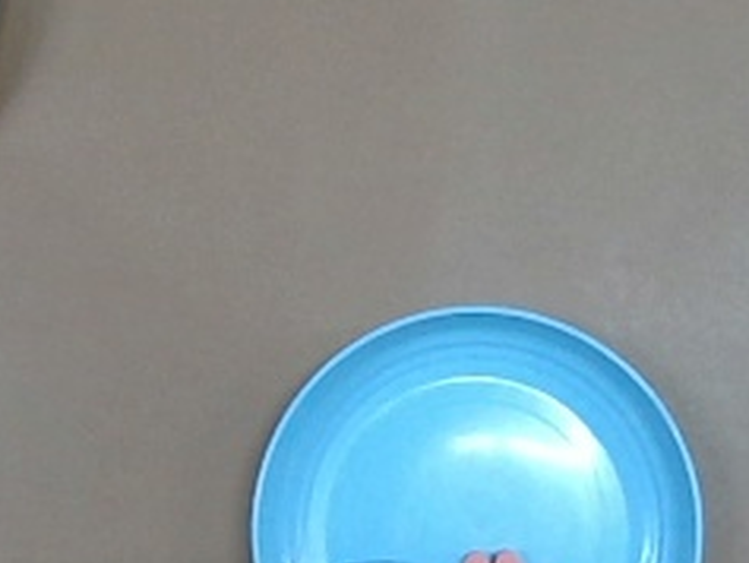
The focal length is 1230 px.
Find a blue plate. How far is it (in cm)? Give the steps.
Location: (478, 494)
Edges: (254, 531), (700, 531)
Apparent size = 700 - 254 = 446 px
Physical size ≈ 19.7 cm
Distance from the camera = focal length * physical size / apparent size = 1230 * 19.7 / 446 = 54.3 cm
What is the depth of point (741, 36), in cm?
56.2
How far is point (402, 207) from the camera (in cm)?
56.6
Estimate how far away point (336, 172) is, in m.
0.568
